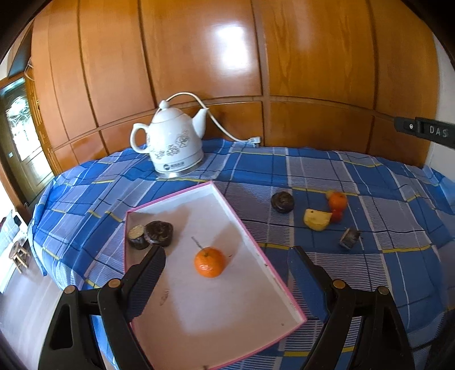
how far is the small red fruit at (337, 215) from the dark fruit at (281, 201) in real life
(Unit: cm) about 10.7 centimeters
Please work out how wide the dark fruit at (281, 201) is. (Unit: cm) about 4.4 centimeters
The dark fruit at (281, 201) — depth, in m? about 0.301 meters
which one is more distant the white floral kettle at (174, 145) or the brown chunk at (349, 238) the white floral kettle
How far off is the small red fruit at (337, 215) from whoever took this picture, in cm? about 26.6 centimeters
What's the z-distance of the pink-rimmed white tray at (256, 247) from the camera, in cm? about 22.3 centimeters
